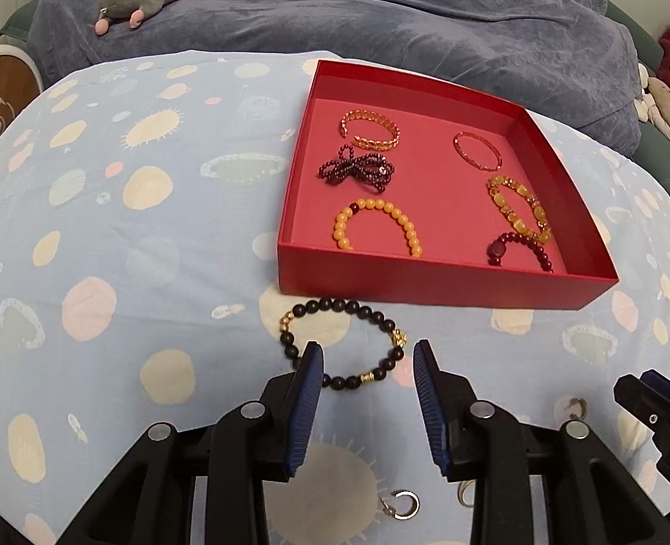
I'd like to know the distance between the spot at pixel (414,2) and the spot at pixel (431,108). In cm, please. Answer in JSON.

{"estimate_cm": 92.5}

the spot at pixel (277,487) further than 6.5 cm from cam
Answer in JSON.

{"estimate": true}

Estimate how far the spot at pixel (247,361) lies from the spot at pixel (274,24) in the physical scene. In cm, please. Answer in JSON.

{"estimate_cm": 83.8}

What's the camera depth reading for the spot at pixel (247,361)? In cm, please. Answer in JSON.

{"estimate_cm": 16.9}

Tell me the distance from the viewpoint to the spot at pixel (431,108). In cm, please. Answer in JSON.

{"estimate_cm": 31.3}

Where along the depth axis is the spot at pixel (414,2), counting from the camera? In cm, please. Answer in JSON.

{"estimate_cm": 81.3}

